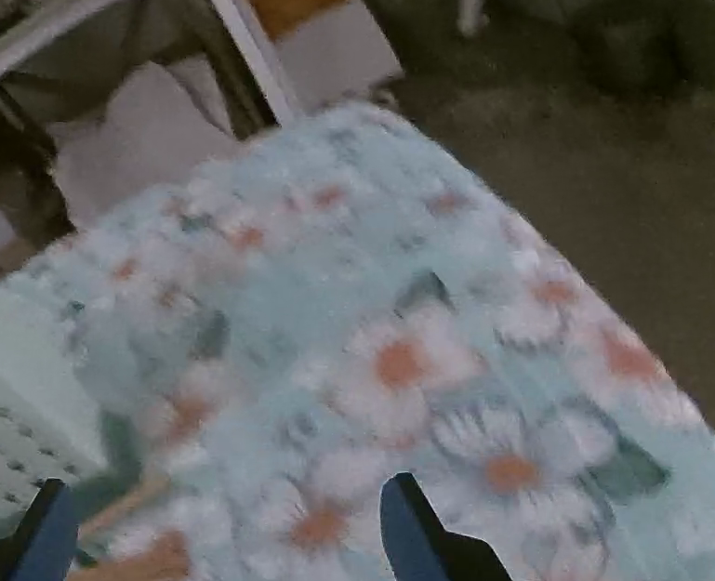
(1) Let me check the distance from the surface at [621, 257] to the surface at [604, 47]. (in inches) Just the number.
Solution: 25.2
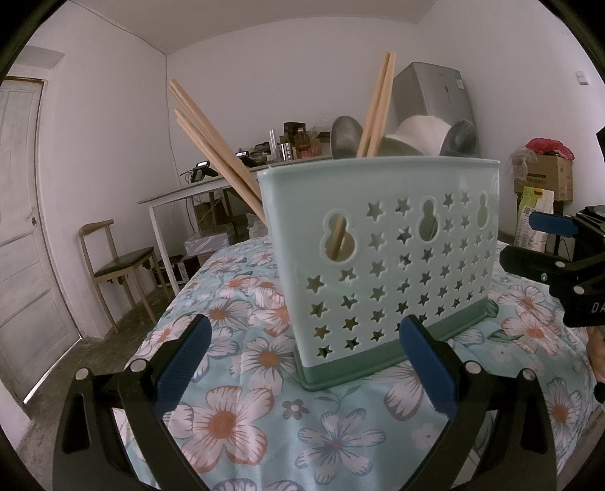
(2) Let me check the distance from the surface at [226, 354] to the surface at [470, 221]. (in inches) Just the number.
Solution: 8.5
